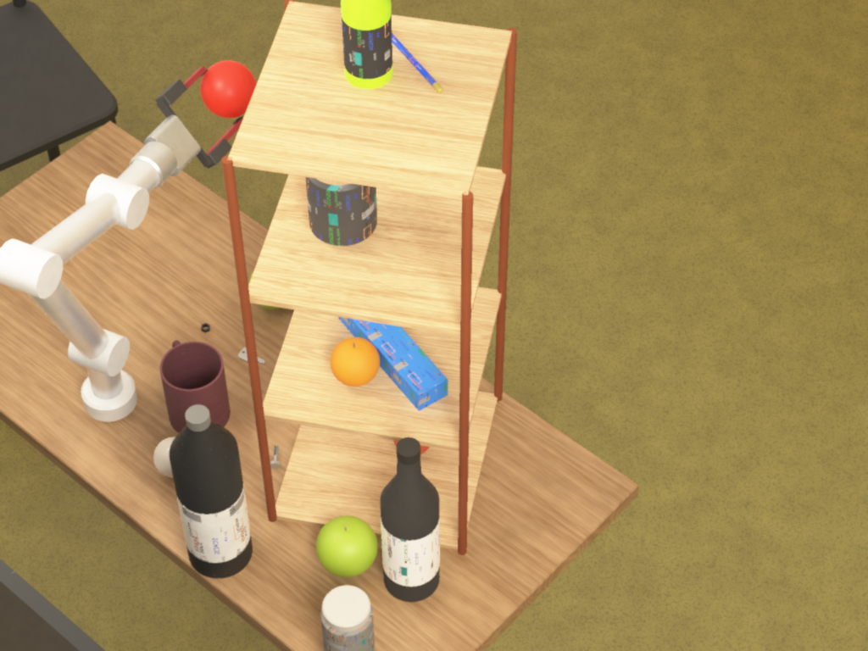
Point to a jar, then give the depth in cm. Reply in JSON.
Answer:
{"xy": [347, 620], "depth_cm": 228.6}

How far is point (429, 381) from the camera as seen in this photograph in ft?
7.763

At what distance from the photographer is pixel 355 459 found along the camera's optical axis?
102.96 inches

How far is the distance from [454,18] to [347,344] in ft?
7.527

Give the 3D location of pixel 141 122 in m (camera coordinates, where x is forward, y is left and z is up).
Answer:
(4.298, 0.681, 0.472)

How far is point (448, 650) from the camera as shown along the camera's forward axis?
2.428m

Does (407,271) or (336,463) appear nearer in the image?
(407,271)

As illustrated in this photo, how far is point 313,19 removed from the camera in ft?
7.112

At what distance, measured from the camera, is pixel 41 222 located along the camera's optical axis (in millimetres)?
2921

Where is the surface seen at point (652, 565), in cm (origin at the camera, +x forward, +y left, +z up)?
(352.1, -41.6, -45.8)

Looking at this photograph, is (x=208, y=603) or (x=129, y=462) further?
(x=208, y=603)

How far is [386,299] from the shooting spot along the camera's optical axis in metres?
2.196

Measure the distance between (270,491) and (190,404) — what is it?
18.7cm

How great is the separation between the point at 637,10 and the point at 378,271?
2490 millimetres

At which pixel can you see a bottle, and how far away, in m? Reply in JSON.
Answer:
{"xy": [410, 528], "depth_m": 2.338}

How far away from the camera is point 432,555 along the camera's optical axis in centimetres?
241.1

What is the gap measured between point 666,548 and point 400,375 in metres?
1.321

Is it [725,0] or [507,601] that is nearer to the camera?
[507,601]

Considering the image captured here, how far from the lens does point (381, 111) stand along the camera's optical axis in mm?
2069
